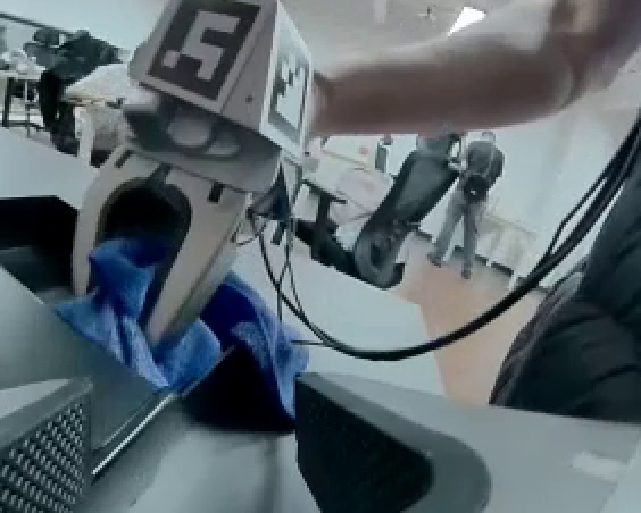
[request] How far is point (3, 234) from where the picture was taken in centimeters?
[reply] 21.8
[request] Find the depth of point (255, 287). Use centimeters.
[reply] 41.0
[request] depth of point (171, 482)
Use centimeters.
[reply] 16.4
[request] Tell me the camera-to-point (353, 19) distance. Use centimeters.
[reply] 401.2
